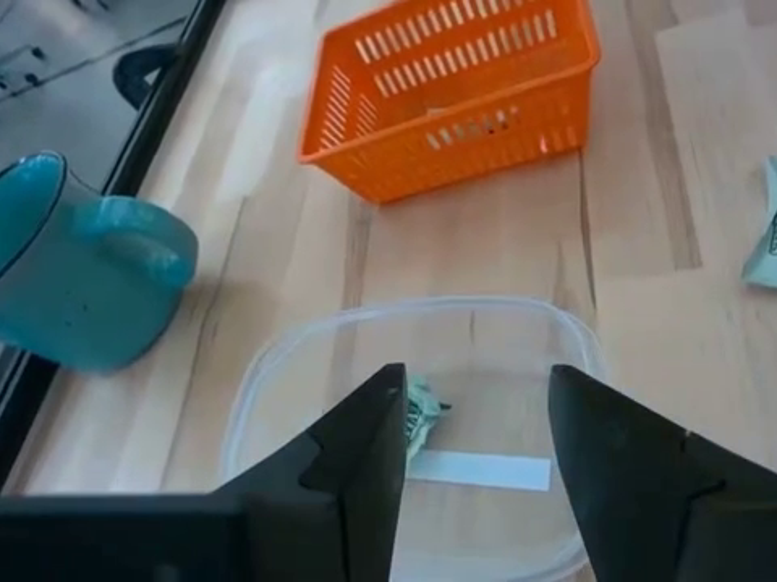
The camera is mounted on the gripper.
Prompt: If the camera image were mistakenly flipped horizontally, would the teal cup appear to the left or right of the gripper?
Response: right

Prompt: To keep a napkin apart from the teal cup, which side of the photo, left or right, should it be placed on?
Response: right

